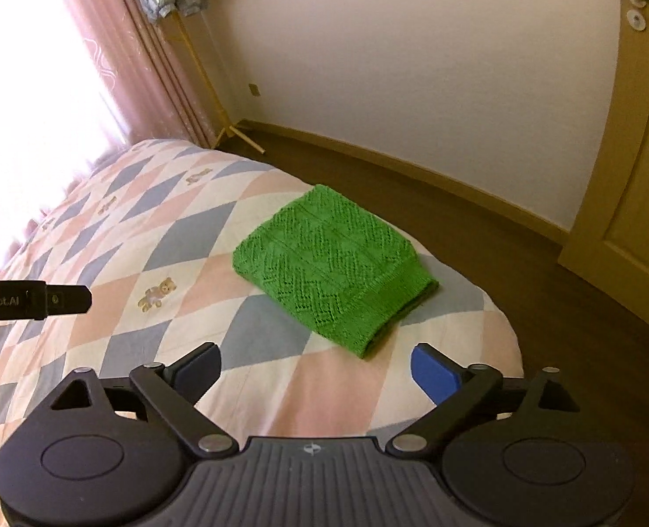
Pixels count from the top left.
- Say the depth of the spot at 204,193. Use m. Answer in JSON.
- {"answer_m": 0.712}
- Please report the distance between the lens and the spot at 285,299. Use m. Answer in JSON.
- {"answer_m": 0.475}
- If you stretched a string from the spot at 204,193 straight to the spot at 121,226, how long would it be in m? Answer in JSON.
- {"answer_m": 0.271}
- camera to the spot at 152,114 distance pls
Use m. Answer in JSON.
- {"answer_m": 1.648}
